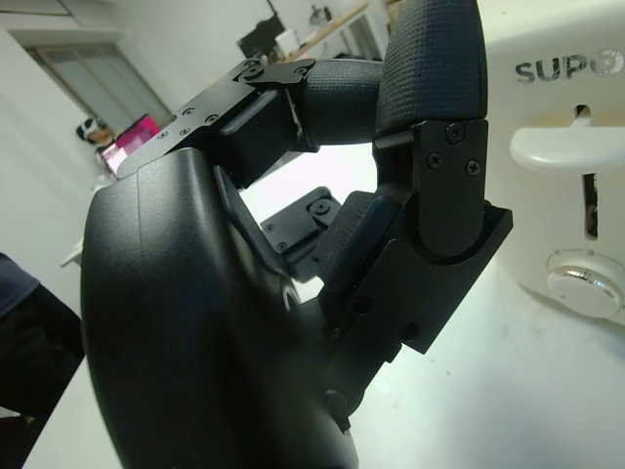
Query: Where along the depth axis is the point at (69, 119), counting from the camera?
Result: about 209 centimeters
Query: Distance of the point at (116, 106) from the lens?
Result: about 278 centimeters
Query: Which is closer to where the photo was taken from, the point at (69, 145) or the point at (607, 384)?
Result: the point at (607, 384)
Query: Please identify which of the point at (25, 181) and the point at (515, 243) is nearest the camera.
Result: the point at (515, 243)
